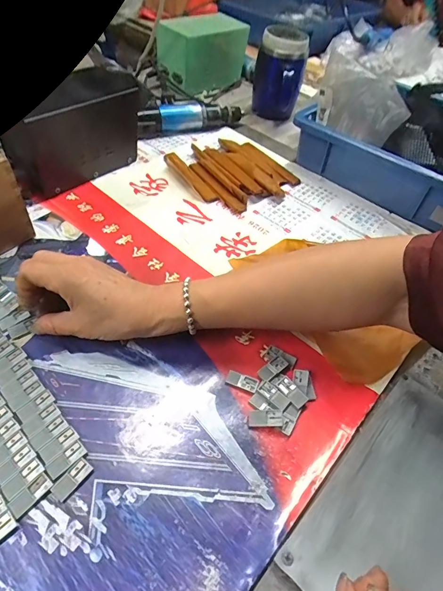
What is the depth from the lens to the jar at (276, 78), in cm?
65.6
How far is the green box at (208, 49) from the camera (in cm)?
74.3
